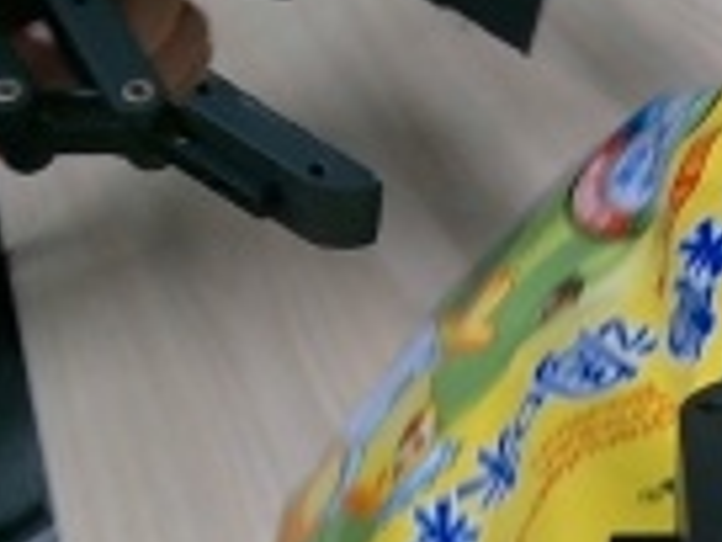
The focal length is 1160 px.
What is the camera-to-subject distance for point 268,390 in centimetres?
31.7

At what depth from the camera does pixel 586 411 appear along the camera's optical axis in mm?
142

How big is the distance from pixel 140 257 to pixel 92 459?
7.5 centimetres

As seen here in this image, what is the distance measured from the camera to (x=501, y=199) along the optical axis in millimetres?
315

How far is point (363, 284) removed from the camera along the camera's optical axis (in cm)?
32.3

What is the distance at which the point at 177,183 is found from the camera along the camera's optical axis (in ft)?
1.32

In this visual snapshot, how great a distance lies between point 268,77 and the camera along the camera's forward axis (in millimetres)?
418

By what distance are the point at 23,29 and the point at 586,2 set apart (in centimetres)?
16.0

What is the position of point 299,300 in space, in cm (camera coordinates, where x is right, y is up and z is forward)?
(-1.5, -0.9, 33.3)

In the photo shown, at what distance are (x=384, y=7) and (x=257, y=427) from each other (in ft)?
0.54

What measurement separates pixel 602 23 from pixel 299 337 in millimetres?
125

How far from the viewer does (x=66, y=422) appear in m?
0.35

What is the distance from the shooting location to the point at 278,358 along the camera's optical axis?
322 mm

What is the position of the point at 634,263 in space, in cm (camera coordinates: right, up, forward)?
(3.6, 0.1, 15.2)

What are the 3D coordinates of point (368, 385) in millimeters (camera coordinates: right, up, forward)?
(3, -29, 298)

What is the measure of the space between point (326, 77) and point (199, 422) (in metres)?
0.13

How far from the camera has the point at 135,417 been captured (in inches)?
13.37
